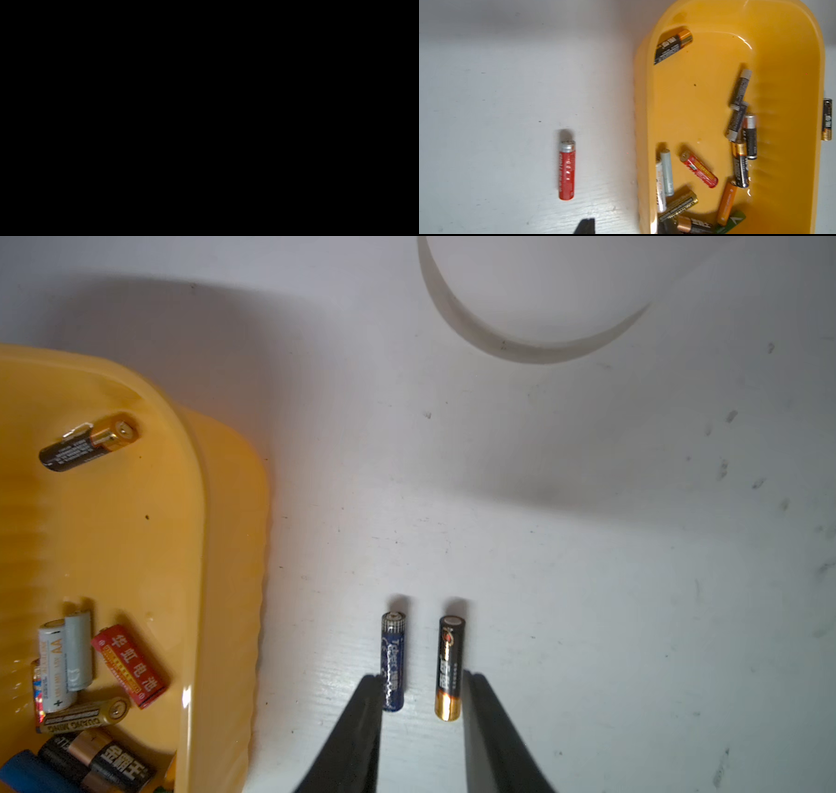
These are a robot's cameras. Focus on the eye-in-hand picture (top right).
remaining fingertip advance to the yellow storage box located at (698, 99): 144 mm
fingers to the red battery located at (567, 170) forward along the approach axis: 83 mm
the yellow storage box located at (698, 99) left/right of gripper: Right
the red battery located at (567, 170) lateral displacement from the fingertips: Left: 51 mm
